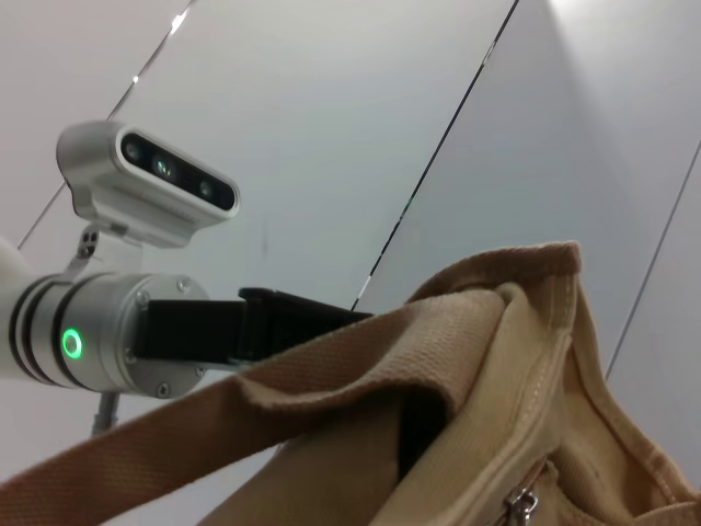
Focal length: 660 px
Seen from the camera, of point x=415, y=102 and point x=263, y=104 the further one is point x=415, y=102.
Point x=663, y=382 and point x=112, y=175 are 50.0 centimeters apart.
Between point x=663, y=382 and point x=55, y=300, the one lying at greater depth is point x=663, y=382.
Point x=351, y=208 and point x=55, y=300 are 68.5 centimeters apart.
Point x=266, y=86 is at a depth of 85.6 centimeters.
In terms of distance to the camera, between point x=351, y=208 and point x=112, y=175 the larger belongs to point x=351, y=208.
